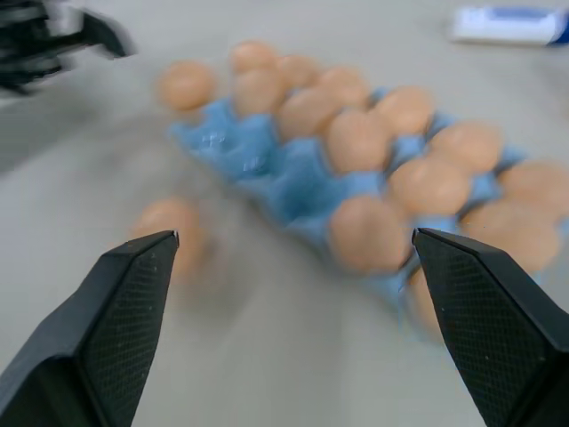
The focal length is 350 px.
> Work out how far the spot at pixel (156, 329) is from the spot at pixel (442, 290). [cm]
7.1 cm
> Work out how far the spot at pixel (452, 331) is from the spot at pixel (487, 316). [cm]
1.5 cm
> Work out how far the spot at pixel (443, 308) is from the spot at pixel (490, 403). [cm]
2.3 cm
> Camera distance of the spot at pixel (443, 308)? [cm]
8.6 cm
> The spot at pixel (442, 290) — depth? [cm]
8.7 cm
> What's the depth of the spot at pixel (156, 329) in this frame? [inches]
3.3 in
